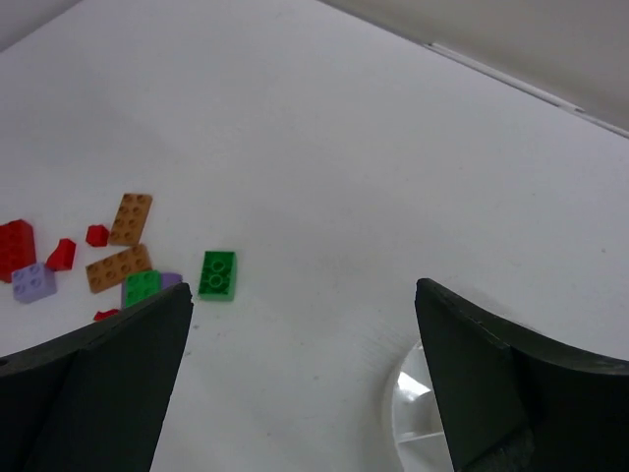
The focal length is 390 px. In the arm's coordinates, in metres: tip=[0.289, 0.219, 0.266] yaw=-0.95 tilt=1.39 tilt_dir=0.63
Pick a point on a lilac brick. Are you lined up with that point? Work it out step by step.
Lilac brick: pixel (33, 282)
Going straight down, the gripper lands at: (317, 387)
Gap right in the picture ~ -0.287 m
Gap up in the picture ~ 0.097 m
Picture right, in the arm's axes = (cos(yaw), sin(yaw)) = (cos(-0.95), sin(-0.95)) = (0.582, -0.813)
Picture up, in the arm's axes = (-sin(yaw), cos(yaw)) = (0.813, 0.582)
Move = gap right * picture right + gap up * picture up = -0.287 * (0.582, -0.813) + 0.097 * (0.813, 0.582) = (-0.088, 0.290) m
New position = tip + move = (0.289, 0.219) + (-0.088, 0.290) = (0.201, 0.509) m
Distance to move = sqrt((-0.088)**2 + 0.290**2) = 0.303 m
Lined up (within 0.02 m)? 0.303 >= 0.02, so no
